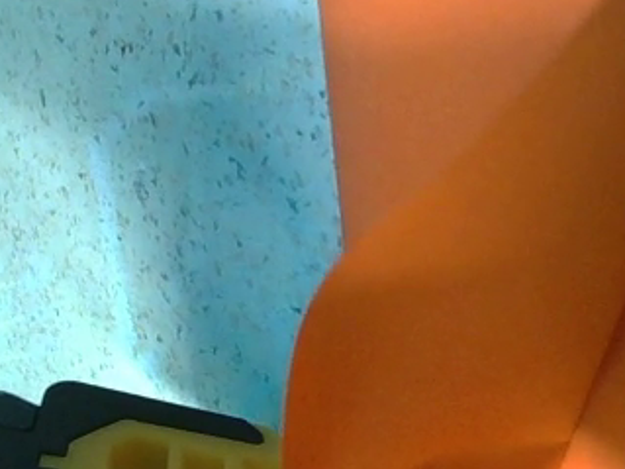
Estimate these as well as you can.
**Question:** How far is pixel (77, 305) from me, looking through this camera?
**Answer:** Somewhere near 25.0 centimetres.

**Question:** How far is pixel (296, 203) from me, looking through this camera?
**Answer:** Somewhere near 13.9 centimetres.

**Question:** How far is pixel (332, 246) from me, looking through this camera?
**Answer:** Somewhere near 13.3 centimetres.

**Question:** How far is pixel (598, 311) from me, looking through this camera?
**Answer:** Somewhere near 9.1 centimetres.

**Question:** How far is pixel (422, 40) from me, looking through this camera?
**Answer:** Somewhere near 10.1 centimetres.

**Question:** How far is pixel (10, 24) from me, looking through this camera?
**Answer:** Somewhere near 24.0 centimetres.

